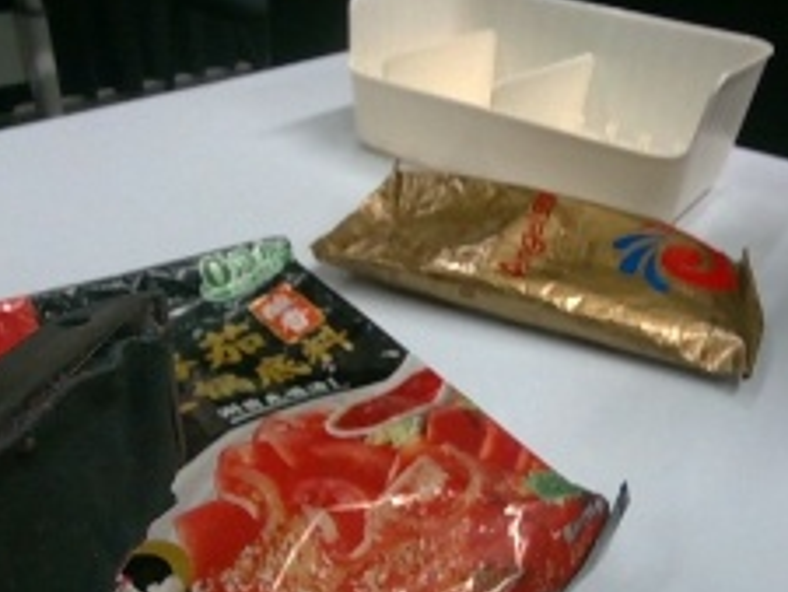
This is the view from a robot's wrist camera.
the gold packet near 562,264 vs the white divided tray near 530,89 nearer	the gold packet
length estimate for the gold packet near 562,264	18.6 cm
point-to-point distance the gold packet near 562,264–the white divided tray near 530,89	16.2 cm
